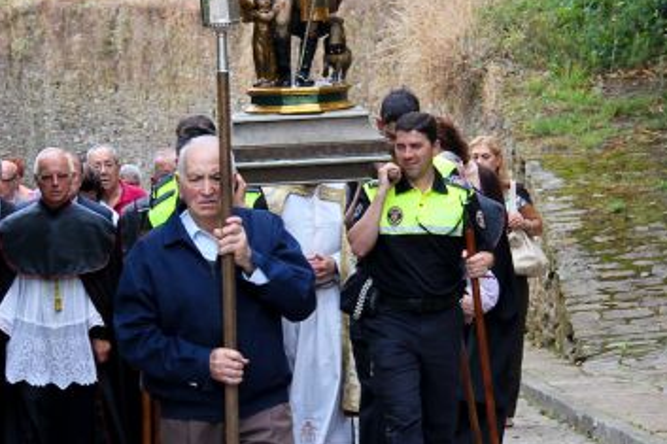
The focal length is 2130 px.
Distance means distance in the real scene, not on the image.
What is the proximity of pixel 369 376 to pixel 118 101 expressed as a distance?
31.4 m

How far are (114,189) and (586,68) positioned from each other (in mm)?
10230

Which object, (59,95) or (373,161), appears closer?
(373,161)

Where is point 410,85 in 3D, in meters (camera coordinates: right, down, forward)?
(0.99, -1.75, 27.60)

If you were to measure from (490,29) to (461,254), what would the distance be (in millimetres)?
15891

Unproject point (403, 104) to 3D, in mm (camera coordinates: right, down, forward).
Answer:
(386, -648, 11870)

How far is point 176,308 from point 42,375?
5233 millimetres

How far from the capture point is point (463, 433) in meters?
12.8

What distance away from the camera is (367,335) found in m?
10.6

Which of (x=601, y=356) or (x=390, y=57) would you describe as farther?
(x=390, y=57)

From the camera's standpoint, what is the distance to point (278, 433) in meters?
7.68

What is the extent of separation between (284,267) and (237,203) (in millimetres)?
1104

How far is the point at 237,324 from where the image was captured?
7.63m

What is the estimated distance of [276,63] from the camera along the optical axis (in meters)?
15.8

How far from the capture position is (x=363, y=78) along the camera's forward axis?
34540 mm

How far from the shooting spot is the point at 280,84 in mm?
15882

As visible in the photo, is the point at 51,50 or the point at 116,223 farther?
the point at 51,50

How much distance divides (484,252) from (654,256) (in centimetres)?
923

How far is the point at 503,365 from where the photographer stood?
13.2 meters

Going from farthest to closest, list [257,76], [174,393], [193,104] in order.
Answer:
[193,104]
[257,76]
[174,393]

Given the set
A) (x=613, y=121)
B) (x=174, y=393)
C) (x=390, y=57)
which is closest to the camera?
(x=174, y=393)

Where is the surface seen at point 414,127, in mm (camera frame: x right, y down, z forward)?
(396, -461, 10482)

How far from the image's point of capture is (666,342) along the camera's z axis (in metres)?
18.2
